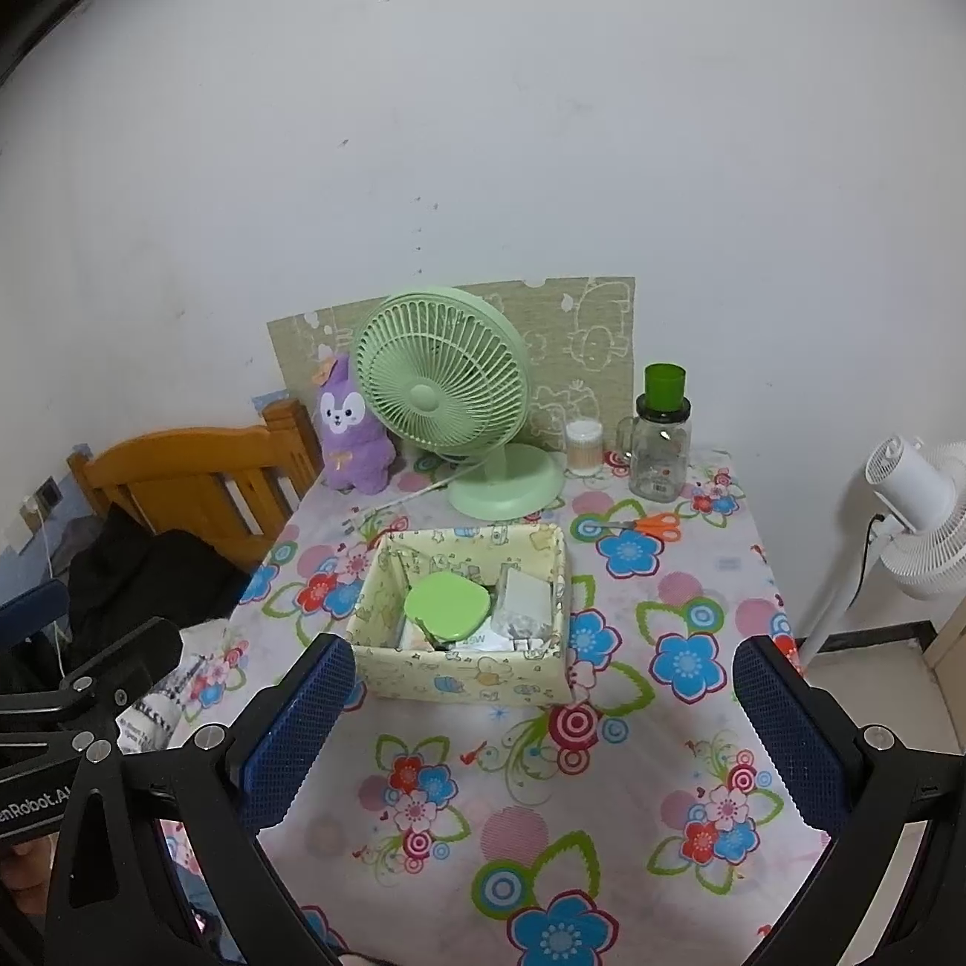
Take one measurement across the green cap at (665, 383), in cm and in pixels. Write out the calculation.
True size ≈ 6.2 cm
Edges: (665, 363), (665, 412)
Size in the image = 412 - 363 = 49 px
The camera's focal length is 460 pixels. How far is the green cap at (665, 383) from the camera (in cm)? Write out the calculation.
Depth = focal length × true size / size in the image = 460 × 6.2 / 49 = 58.2 cm
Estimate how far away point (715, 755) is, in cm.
36.0
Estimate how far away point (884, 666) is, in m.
1.090
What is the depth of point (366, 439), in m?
0.680
